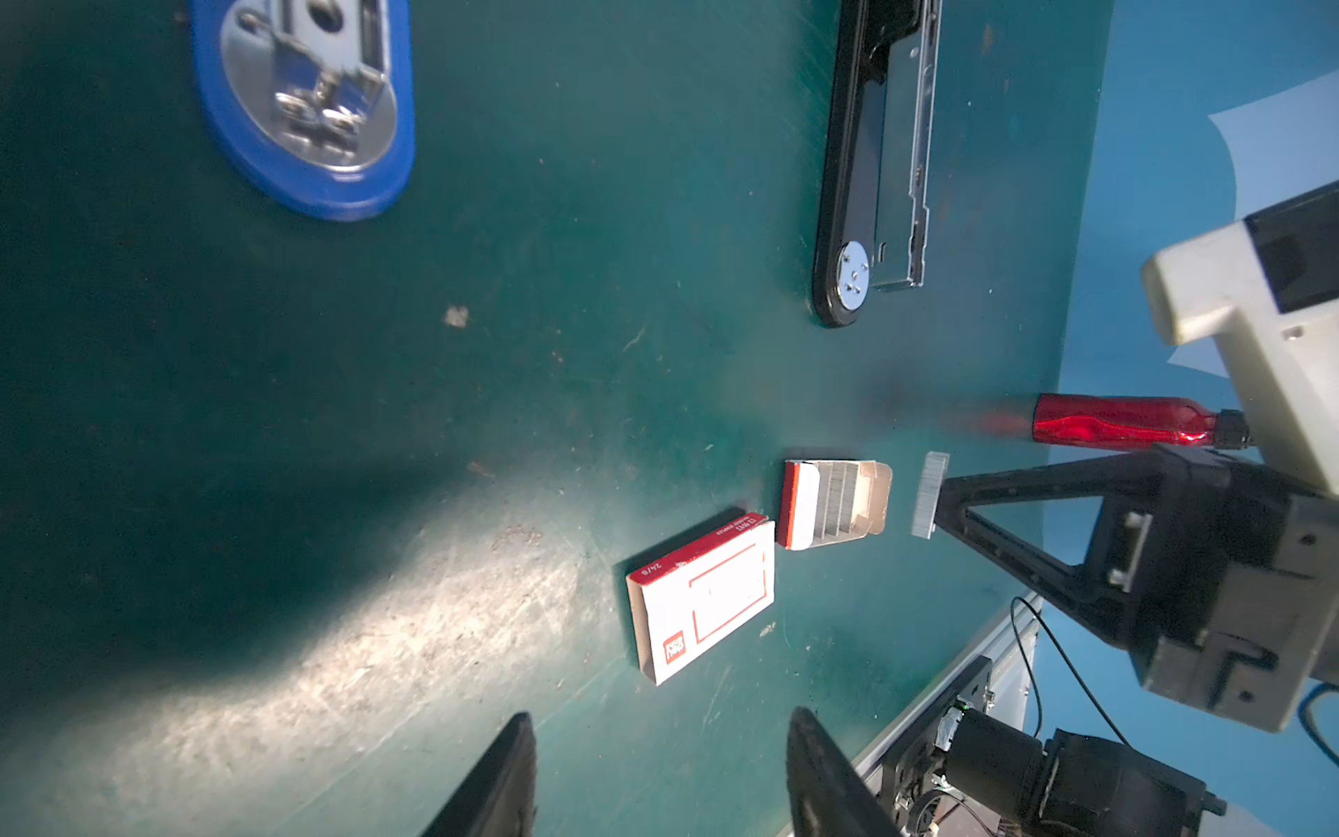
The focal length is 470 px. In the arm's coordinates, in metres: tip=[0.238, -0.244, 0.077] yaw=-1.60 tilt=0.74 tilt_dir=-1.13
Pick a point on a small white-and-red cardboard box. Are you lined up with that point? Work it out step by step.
Small white-and-red cardboard box: at (694, 594)
Where the gripper would land if lowered vertically: (518, 606)
Gap right in the image: about 0.064 m
Gap up in the image: about -0.010 m (as if seen from straight overhead; perspective puts the point's pixel above the landing spot)
Image right, in the arm's axes = (cos(yaw), sin(yaw)) = (cos(-1.60), sin(-1.60)) = (-0.029, -1.000)
Image up, in the arm's axes = (-sin(yaw), cos(yaw)) = (1.000, -0.029)
Move = gap right * image right + gap up * image up = 0.064 * (-0.029, -1.000) + (-0.010) * (1.000, -0.029) = (-0.012, -0.064) m
Goal = tip + move = (0.238, -0.244) + (-0.012, -0.064) = (0.226, -0.308) m
Length of the move = sqrt((-0.012)^2 + (-0.064)^2) = 0.065 m
Lined up (within 0.02 m)? 0.065 >= 0.02, so no
